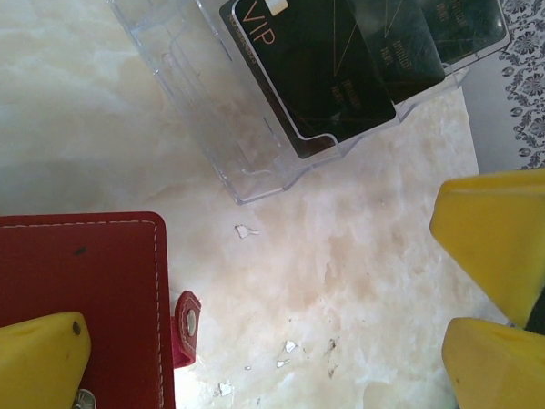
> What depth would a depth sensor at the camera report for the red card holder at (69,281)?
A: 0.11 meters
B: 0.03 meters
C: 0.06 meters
A
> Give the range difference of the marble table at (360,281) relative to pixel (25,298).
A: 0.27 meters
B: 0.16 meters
B
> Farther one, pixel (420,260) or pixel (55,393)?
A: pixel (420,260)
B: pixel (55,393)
A
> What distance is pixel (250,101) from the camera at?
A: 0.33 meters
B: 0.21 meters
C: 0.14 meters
B
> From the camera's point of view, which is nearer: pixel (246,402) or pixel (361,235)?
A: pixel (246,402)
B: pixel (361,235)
A
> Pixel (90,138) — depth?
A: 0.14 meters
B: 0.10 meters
A
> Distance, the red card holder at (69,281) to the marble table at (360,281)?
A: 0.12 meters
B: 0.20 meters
B
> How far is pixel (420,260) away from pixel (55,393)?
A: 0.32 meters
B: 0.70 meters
A
